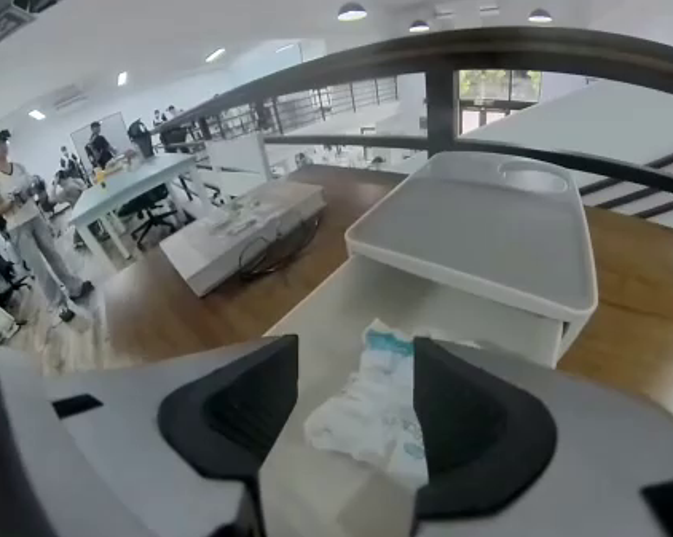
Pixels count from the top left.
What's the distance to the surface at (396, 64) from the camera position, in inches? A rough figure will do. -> about 15 inches
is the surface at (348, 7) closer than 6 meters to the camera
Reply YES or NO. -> YES
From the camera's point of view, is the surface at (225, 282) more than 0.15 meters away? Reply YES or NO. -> YES
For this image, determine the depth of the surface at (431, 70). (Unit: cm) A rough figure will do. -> about 35 centimeters
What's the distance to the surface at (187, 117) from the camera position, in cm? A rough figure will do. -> about 123 centimeters
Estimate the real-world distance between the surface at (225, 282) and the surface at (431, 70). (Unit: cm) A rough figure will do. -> about 53 centimeters
